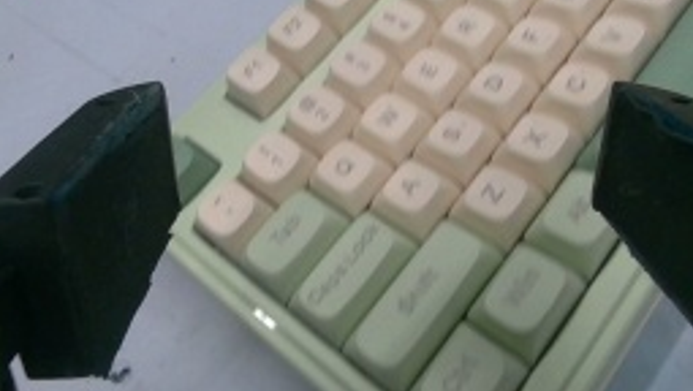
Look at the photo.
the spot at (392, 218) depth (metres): 0.151
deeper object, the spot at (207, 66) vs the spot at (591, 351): spot at (207, 66)
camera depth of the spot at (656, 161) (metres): 0.086
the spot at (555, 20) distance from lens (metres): 0.166
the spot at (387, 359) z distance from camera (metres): 0.131
